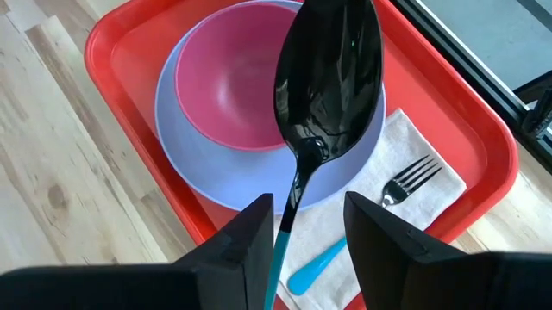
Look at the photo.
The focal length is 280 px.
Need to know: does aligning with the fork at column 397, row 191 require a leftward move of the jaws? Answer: No
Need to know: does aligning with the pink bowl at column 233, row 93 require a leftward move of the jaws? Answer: Yes
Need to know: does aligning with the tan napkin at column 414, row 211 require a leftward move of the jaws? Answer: No
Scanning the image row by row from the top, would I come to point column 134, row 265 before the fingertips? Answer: No.
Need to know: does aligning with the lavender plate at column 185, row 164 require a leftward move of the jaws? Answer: Yes
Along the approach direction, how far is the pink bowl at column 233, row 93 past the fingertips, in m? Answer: 0.228 m in the pointing direction.
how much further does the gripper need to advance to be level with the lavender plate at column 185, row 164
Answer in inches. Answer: 7.1 in ahead.
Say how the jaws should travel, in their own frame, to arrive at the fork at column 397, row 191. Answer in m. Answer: In the end effector's frame, the offset from the fingertips to the fork at column 397, row 191 is 0.119 m to the right, 0.092 m down and 0.184 m forward.
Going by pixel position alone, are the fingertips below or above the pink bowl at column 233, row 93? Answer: In the photo, the fingertips are below the pink bowl at column 233, row 93.
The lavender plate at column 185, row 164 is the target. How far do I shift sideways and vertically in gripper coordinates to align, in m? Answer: The gripper should go 0.113 m to the left and 0.058 m down.
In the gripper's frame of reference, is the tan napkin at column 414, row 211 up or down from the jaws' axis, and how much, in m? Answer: In the gripper frame, the vertical correction needed to align with the tan napkin at column 414, row 211 is 0.110 m down.
